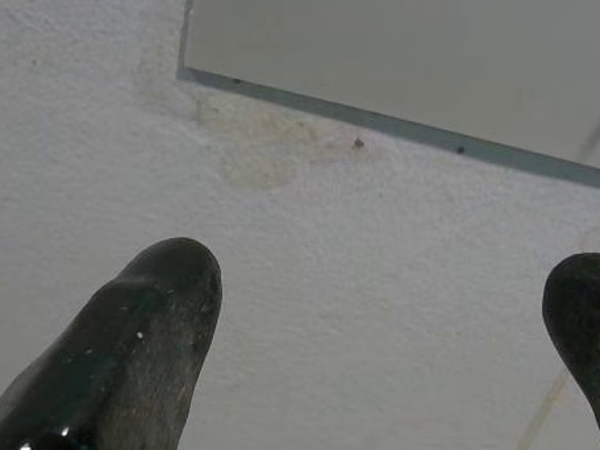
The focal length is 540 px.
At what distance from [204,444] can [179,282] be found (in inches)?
12.94

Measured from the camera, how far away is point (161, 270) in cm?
8.7

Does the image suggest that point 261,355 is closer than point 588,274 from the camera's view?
No

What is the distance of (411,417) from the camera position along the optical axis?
1.185 feet

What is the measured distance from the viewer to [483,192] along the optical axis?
27.7 centimetres

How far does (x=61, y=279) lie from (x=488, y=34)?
259 millimetres

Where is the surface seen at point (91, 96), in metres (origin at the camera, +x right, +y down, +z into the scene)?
(-0.097, -0.060, 0.261)

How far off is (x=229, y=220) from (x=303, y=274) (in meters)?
0.05

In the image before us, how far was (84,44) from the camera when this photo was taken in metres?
0.25

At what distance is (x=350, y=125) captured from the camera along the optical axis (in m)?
0.26

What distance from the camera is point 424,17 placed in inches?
9.25

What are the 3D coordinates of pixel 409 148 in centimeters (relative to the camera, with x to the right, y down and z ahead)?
(5.6, -3.9, 26.6)

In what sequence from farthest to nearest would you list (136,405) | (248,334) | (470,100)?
(248,334)
(470,100)
(136,405)

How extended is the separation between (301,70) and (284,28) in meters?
0.02

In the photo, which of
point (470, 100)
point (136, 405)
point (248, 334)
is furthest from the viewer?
point (248, 334)

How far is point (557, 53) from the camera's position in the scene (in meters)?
0.24

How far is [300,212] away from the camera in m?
0.29

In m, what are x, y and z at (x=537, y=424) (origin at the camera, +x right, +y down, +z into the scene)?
(0.166, 0.139, 0.361)

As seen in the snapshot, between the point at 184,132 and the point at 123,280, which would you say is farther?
the point at 184,132

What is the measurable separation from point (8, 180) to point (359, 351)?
0.22m

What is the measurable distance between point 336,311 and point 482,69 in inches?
6.21

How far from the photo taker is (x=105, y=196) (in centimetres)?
28.6
